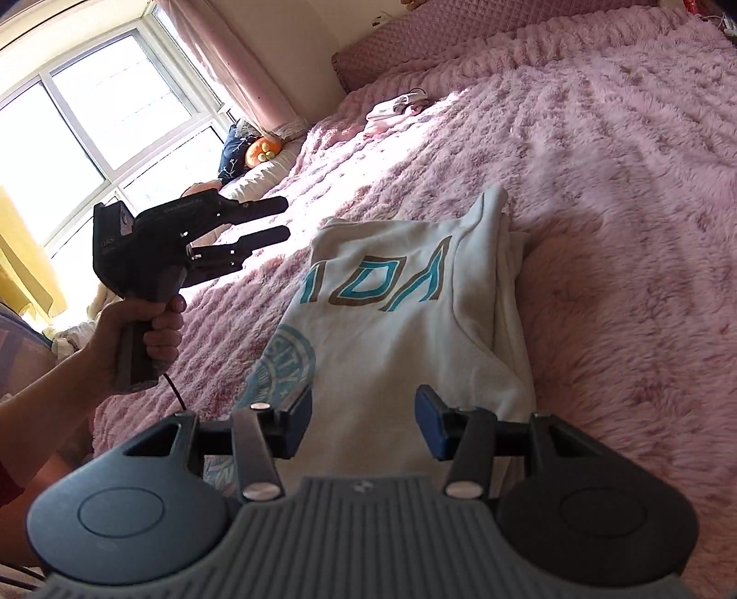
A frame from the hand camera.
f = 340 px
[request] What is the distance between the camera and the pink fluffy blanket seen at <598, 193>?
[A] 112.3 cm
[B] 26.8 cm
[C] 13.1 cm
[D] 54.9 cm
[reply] B
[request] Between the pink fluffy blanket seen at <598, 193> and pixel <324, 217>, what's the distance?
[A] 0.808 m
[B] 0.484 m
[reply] B
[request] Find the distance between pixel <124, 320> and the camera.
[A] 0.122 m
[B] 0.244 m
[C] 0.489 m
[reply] B
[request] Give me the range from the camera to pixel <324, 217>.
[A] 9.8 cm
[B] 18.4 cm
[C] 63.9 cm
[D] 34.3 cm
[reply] C
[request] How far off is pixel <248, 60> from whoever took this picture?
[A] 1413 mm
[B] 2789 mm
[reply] A
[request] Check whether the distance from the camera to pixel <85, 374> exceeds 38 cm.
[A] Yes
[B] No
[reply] B
